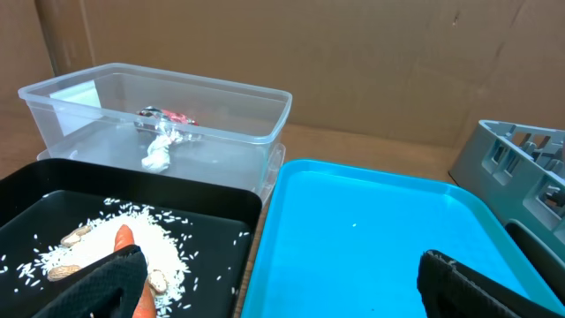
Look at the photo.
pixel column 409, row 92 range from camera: 57.5 cm
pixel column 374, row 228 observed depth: 36.1 cm
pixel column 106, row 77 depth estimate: 46.1 cm
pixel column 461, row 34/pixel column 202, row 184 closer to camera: pixel column 202, row 184
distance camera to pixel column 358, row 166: 49.8 cm
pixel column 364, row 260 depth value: 31.5 cm
